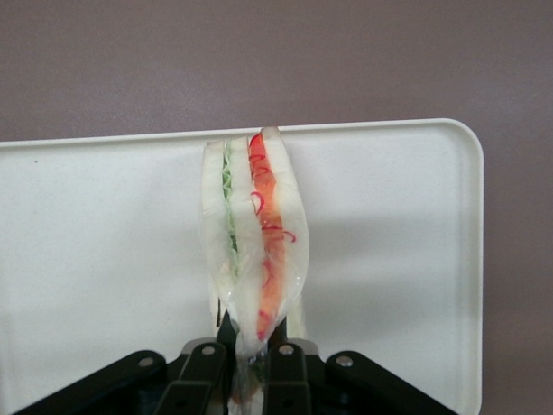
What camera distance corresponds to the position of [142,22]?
0.244 m

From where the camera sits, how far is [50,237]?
0.251 meters

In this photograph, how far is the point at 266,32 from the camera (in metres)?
0.252

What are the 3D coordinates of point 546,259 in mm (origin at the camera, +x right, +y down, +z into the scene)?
(230, 44, 291)

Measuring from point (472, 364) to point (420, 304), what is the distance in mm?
74

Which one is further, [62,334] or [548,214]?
[548,214]

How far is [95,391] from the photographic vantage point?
0.315ft

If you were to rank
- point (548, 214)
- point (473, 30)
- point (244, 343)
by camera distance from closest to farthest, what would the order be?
point (244, 343), point (473, 30), point (548, 214)

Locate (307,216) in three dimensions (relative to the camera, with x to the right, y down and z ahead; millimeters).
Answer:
(23, 7, 267)

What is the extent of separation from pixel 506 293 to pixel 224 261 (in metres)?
0.260

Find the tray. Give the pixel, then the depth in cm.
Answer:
(101, 242), 25.5 cm

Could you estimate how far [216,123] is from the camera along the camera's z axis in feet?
0.836

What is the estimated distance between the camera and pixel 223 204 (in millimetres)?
179

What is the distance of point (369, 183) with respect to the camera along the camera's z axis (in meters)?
0.269

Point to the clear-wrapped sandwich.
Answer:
[253,233]

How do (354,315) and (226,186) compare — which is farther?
(354,315)

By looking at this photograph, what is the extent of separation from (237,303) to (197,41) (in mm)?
192

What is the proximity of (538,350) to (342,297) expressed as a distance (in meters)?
0.186

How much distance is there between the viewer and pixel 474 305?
286 millimetres
